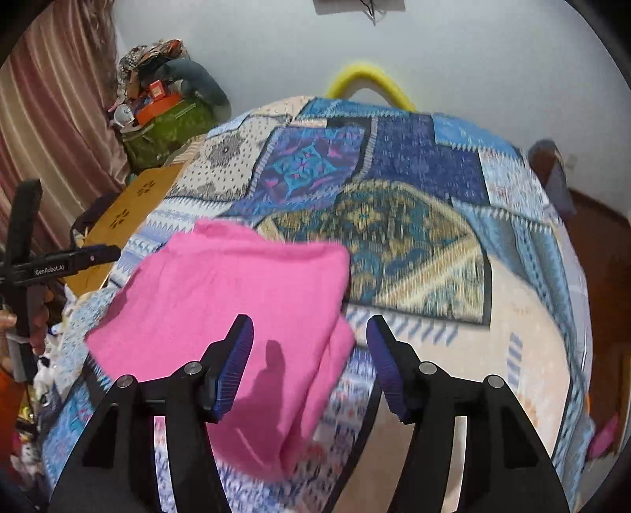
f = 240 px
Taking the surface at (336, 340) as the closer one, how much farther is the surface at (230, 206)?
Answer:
9.5 inches
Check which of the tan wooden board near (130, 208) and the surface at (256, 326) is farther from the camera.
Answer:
the tan wooden board near (130, 208)
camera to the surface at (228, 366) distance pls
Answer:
3.1 inches
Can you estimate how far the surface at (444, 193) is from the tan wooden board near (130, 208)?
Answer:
31.0 inches
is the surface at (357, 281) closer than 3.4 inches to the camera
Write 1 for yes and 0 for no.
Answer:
0
